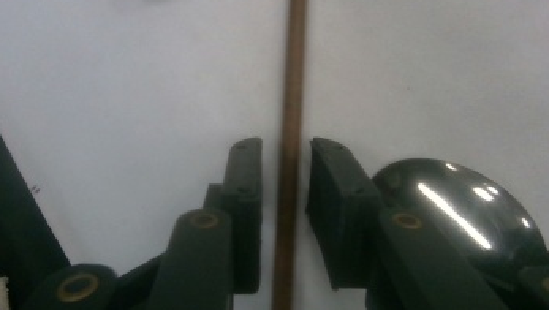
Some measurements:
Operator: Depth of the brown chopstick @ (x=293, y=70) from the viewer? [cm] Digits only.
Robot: 11.4
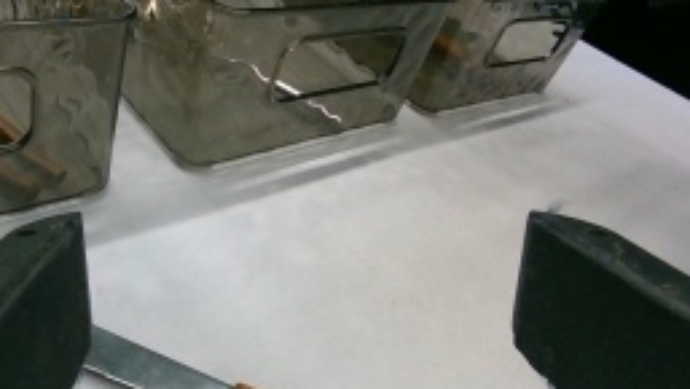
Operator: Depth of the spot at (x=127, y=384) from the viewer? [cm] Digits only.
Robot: 16.0
